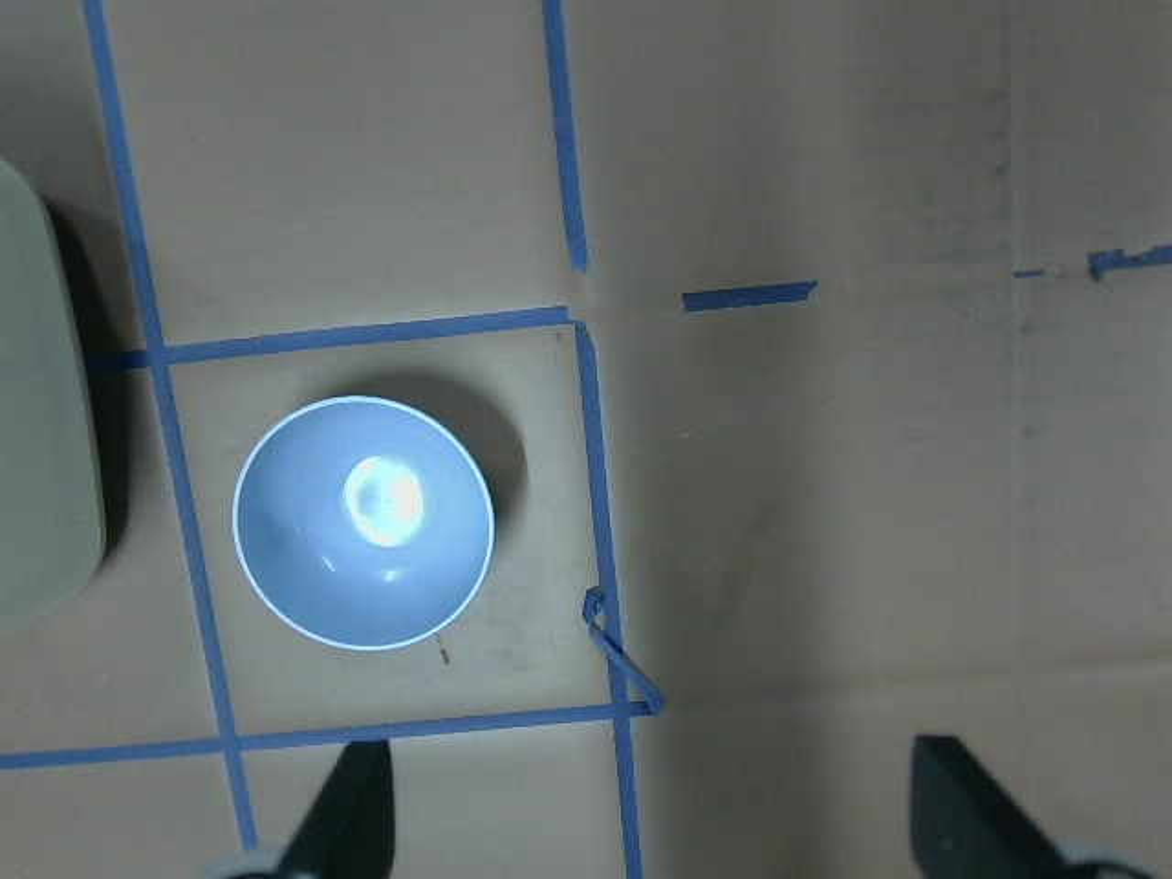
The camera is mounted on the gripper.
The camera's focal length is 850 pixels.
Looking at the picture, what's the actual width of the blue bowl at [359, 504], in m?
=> 0.14 m
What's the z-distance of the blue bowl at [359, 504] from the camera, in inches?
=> 19 in
